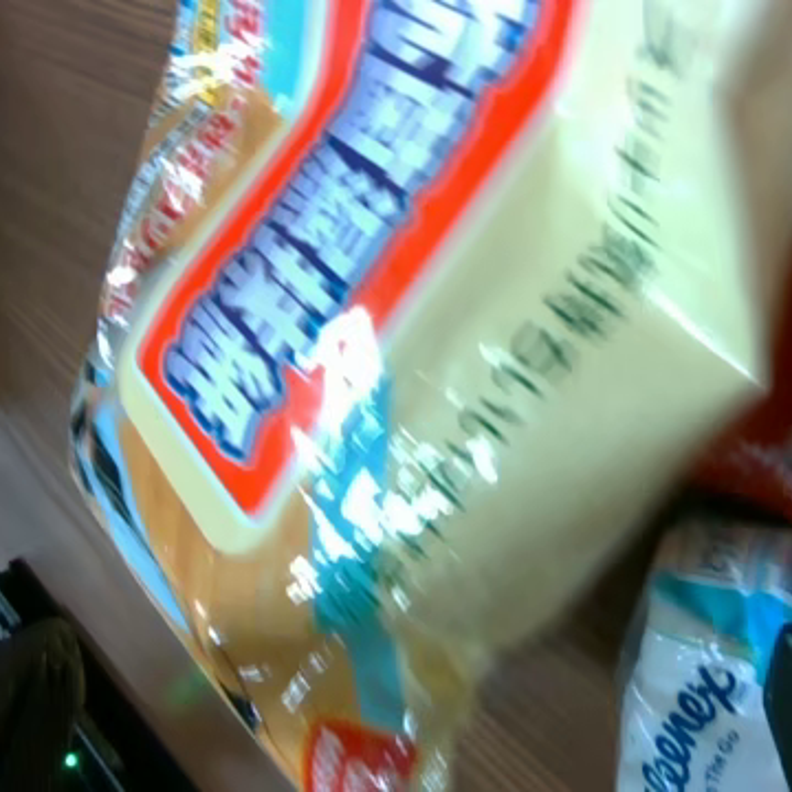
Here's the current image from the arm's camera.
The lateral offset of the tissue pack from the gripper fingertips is 1.6 inches right.
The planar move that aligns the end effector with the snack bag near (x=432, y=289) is 0.0 inches right and 1.8 inches up.
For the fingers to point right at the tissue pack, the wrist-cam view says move down.
